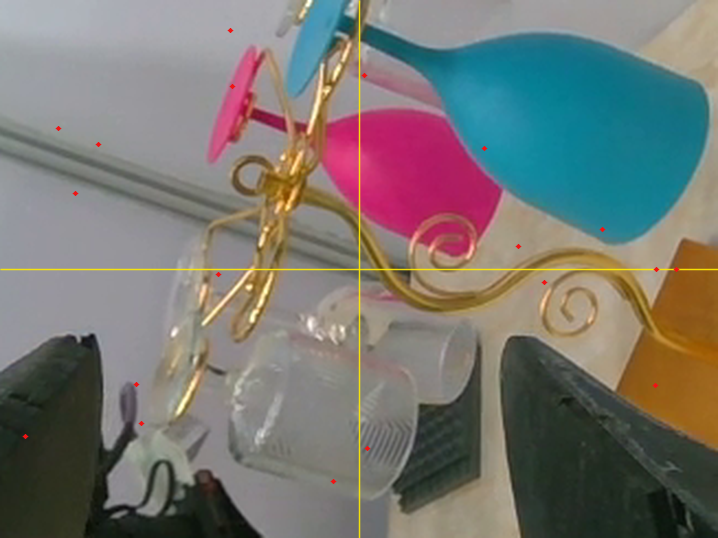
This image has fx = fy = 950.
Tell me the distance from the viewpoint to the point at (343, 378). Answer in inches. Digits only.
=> 17.6
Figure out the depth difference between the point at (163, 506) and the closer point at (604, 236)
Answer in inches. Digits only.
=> 10.5
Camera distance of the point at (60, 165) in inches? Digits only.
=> 39.8
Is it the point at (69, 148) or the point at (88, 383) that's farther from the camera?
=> point at (69, 148)
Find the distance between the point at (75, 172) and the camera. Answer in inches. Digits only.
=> 40.1
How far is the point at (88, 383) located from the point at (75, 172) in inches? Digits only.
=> 36.6
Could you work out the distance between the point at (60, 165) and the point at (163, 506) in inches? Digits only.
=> 18.1
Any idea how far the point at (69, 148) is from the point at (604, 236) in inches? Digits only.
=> 28.8
